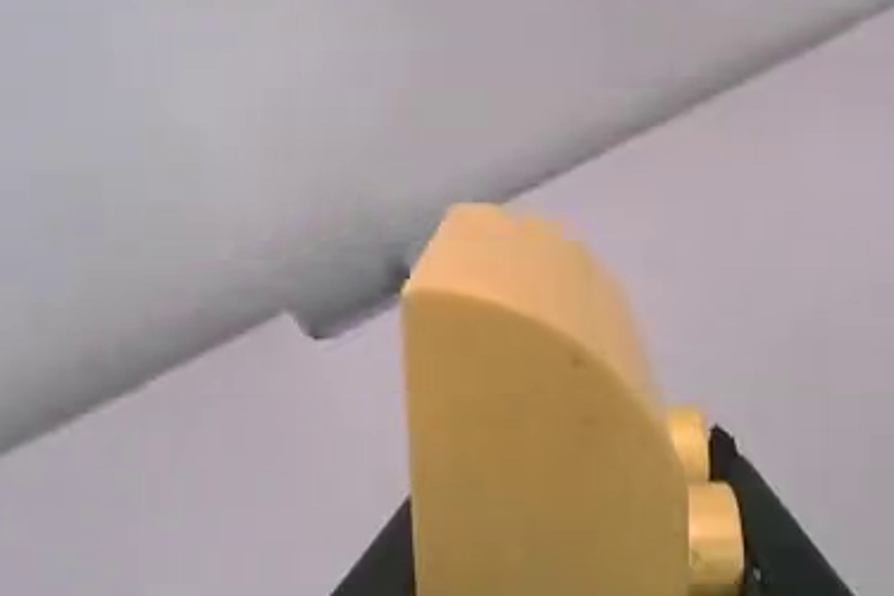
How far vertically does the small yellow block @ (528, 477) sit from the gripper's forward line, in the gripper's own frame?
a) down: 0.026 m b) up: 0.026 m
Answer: b
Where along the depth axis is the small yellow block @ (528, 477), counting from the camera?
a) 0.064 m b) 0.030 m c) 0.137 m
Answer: a
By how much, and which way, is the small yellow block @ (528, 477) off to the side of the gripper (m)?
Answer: Left: 0.004 m
